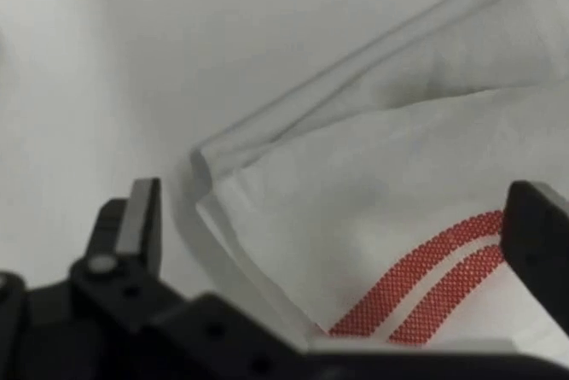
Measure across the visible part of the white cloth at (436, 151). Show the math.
Physical size ≈ 12.6 cm
Opposite edges: (372, 44), (544, 333)
Apparent size = √((544 − 372)² + (333 − 44)²) = 336 px
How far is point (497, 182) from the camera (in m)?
0.200
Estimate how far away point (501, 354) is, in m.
0.097
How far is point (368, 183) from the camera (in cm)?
20.9
